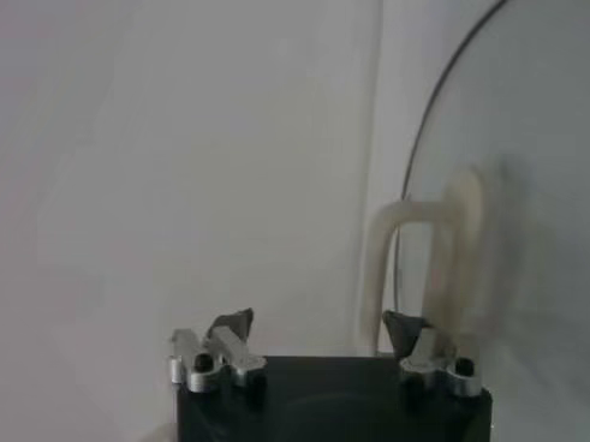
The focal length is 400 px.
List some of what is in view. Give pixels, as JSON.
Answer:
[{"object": "handle", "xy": [412, 213]}]

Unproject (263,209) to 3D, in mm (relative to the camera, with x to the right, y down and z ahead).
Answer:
(-35, -13, 457)

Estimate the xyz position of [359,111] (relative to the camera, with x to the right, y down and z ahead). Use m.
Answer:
(0.071, -0.119, 0.428)

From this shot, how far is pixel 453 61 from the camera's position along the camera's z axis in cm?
22.8

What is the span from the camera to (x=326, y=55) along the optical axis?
1.349 ft

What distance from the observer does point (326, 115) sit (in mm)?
429

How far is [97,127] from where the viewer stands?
42.0 centimetres

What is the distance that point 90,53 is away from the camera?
1.306ft

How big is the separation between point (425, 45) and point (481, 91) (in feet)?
0.297

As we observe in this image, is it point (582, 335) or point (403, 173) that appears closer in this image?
point (582, 335)

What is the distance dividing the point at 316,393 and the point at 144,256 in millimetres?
371

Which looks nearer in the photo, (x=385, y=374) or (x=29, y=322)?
(x=385, y=374)

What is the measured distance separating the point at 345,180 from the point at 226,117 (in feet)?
0.486

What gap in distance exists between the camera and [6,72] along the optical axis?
0.399 m

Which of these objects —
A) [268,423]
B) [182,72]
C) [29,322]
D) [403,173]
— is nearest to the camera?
[268,423]

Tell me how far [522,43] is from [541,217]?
0.254 ft

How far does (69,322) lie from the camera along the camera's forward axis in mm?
487

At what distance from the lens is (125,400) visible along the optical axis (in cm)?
52.6
